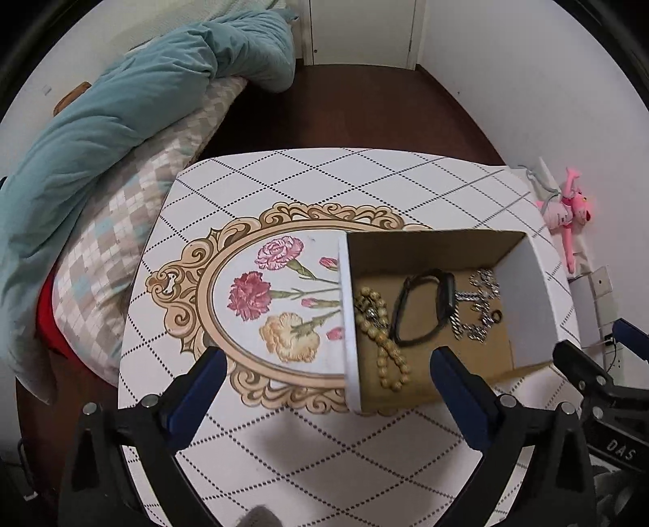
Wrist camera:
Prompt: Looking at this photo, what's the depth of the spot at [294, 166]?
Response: The camera is 30.1 centimetres from the spot at [294, 166].

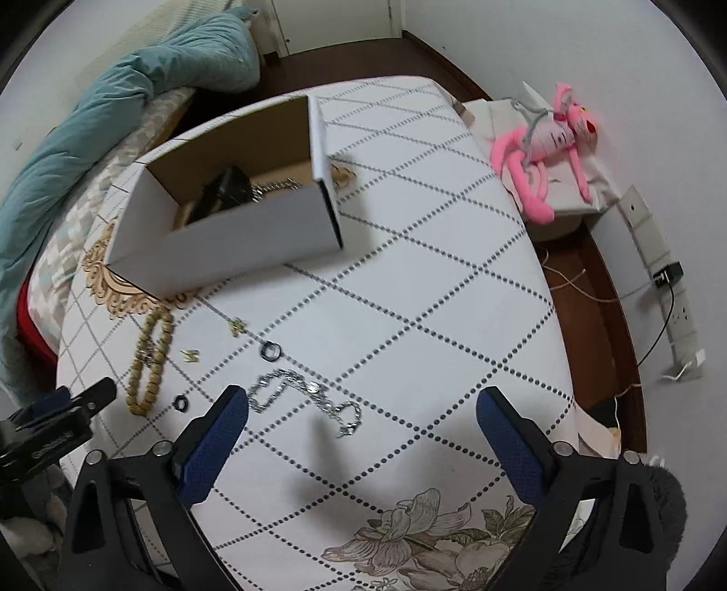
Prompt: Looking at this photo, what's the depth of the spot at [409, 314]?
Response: The camera is 17.9 centimetres from the spot at [409, 314].

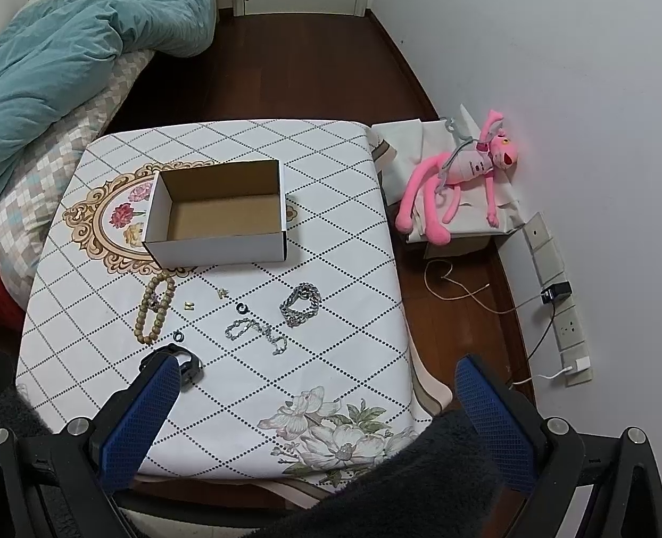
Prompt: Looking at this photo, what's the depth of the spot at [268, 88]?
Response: The camera is 130.8 centimetres from the spot at [268, 88].

